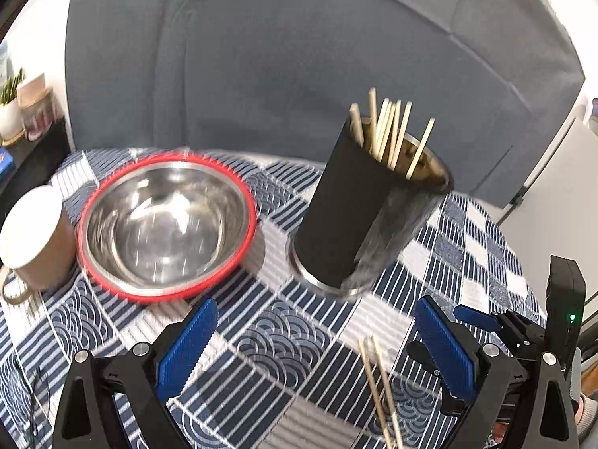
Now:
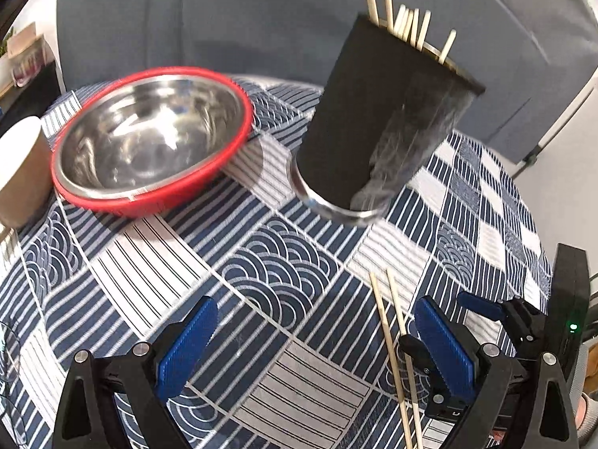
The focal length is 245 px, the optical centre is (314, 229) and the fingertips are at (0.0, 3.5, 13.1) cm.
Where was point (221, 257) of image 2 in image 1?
[235, 334]
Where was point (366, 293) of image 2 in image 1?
[356, 357]
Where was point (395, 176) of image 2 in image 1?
[377, 265]
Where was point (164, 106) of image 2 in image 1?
[177, 192]
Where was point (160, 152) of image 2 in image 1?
[175, 238]
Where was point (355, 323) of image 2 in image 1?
[346, 382]
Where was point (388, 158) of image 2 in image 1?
[370, 253]
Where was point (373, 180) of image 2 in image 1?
[359, 269]
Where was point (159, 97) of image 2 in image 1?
[171, 183]
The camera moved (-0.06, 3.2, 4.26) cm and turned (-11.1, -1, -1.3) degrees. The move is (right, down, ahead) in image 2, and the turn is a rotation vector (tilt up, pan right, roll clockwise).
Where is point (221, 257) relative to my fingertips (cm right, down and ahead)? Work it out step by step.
Same point in image 1: (235, 334)
Lens distortion: too large to triangulate
Depth ≈ 17.3 cm
Right of the camera ≈ -7.0 cm
Down from the camera ≈ 2.1 cm
Offset = (right, down, depth) − fingertips = (-7.0, 2.1, 17.3) − (0.0, 3.5, 13.1) = (-7.0, -1.4, 4.2) cm
Between the fingers? no
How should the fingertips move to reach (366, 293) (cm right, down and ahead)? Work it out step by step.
Same point in image 1: (356, 357)
Lens distortion: too large to triangulate
Depth ≈ 19.8 cm
Right of the camera ≈ 4.4 cm
Down from the camera ≈ 5.4 cm
Offset = (right, down, depth) − fingertips = (4.4, 5.4, 19.8) − (0.0, 3.5, 13.1) = (4.4, 1.9, 6.7) cm
Between the fingers? no
